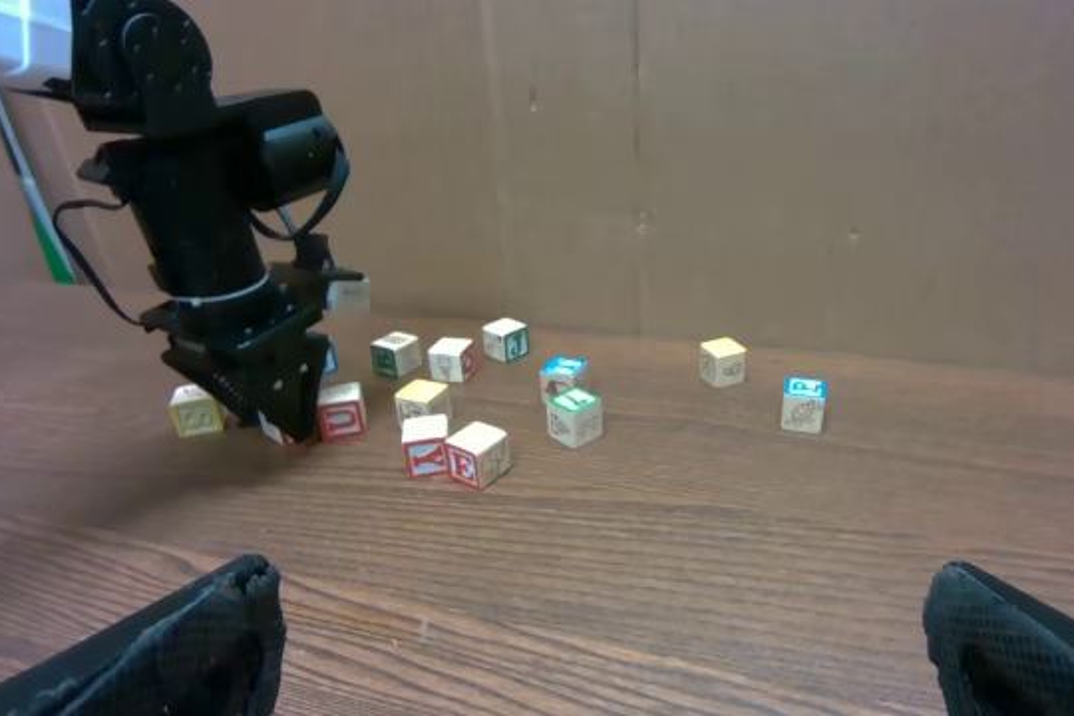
The real-world width of the lettered cube @ (480, 444) is close to 3.9 centimetres.
The estimated depth of the lettered cube @ (480, 444) from the camera is 42.1 centimetres.
